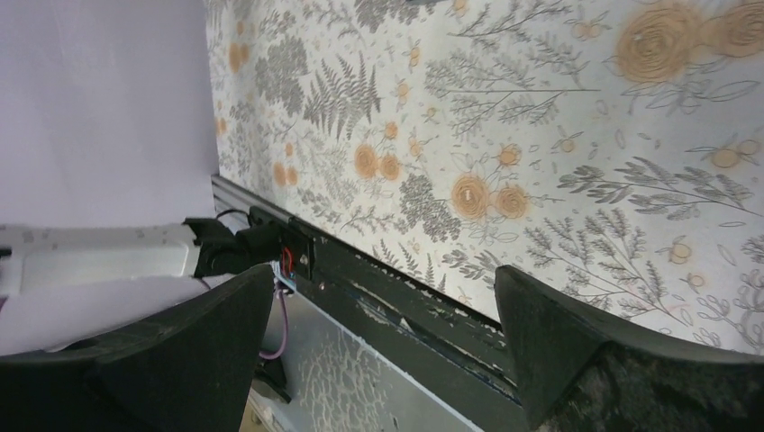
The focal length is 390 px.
Horizontally, the floral cloth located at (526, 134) is offset from the gripper to the right.
To be level with the floral cloth, the gripper must still advance 164 mm.
